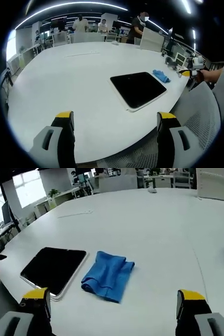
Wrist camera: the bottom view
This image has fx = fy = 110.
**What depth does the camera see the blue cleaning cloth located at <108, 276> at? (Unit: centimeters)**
21.5 cm.

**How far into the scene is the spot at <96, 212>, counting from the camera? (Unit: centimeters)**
59.4 cm.

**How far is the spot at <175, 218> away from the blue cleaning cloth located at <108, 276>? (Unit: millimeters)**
350 mm.

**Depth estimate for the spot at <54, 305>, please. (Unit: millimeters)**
196 mm.

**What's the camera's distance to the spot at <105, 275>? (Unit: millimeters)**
217 mm.

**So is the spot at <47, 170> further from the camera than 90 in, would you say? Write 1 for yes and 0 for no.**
1

